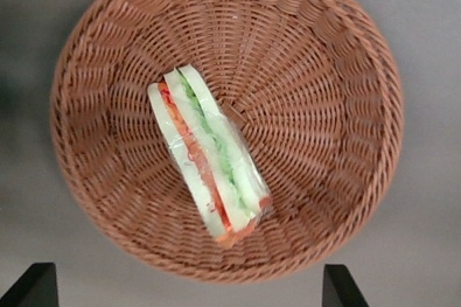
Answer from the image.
- Is it a mistake to think the sandwich is smaller in real life than the round brown wicker basket near (x=341, y=62)?
= no
- A snug case is made for the round brown wicker basket near (x=341, y=62) and another for the sandwich. Which case should the gripper reach for to store the sandwich, the bigger box or the smaller box?
= the smaller box
- Would pulling the round brown wicker basket near (x=341, y=62) to the right bring it closer to the centre of the photo?
= no
- Suppose you stand behind the camera facing the same way. Which shoulder, left or right, is the round brown wicker basket near (x=341, y=62) farther from?
= left
